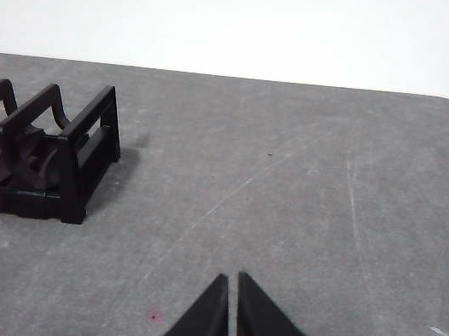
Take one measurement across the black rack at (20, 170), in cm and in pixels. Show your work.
True size ≈ 10.7 cm
Opposite edges: (30, 216), (38, 94)
Size in pixels = √((38 − 30)² + (216 − 94)²) = 122 px
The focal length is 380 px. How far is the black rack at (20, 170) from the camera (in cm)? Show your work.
Distance = focal length × true size ÷ size in pixels = 380 × 10.7 ÷ 122 = 33.3 cm
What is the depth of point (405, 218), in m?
0.37
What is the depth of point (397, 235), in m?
0.35
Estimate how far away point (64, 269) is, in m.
0.28
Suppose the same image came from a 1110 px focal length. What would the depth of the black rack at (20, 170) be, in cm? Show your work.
Distance = focal length × true size ÷ size in pixels = 1110 × 10.7 ÷ 122 = 97.4 cm
